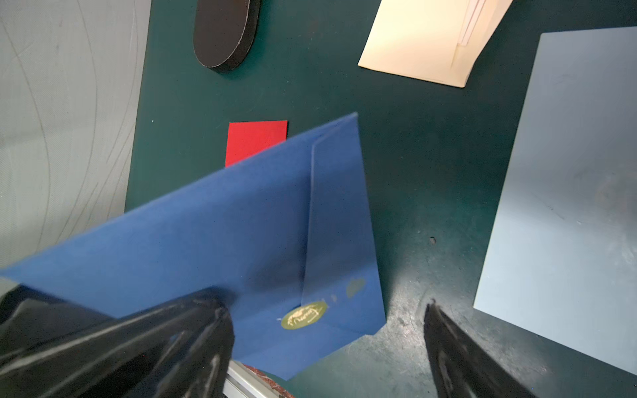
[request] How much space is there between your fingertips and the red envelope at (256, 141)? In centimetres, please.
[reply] Close to 24.3 cm.
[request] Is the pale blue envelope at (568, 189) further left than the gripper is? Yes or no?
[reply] No
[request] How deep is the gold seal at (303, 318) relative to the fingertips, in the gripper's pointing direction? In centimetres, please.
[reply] I'd say 2.9 cm.
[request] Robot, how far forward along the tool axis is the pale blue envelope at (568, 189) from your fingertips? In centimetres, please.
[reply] Estimated 8.9 cm.
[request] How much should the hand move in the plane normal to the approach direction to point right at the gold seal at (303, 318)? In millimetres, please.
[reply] The gripper should go 13 mm to the left and 38 mm down.
